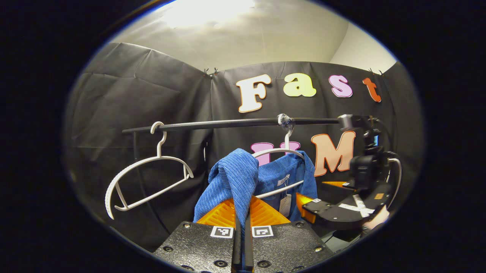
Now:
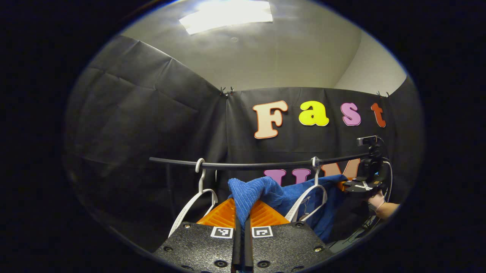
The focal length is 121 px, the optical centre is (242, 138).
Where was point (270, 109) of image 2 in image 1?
[253, 83]
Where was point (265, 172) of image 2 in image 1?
[253, 146]
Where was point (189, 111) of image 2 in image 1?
[170, 93]
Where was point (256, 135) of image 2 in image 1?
[240, 110]
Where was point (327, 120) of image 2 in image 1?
[314, 90]
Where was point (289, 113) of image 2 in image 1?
[273, 86]
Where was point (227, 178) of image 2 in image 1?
[215, 156]
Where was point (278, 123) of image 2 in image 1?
[261, 96]
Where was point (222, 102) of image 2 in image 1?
[206, 82]
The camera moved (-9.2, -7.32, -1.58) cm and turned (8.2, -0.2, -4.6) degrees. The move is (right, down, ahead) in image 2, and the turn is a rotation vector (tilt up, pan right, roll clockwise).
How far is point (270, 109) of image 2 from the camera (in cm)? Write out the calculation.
Same point in image 1: (253, 83)
Lens distortion: too large to triangulate
Depth by eye ≈ 82.6 cm
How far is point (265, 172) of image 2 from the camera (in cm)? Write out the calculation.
Same point in image 1: (253, 146)
Lens distortion: too large to triangulate
Depth by eye ≈ 72.2 cm
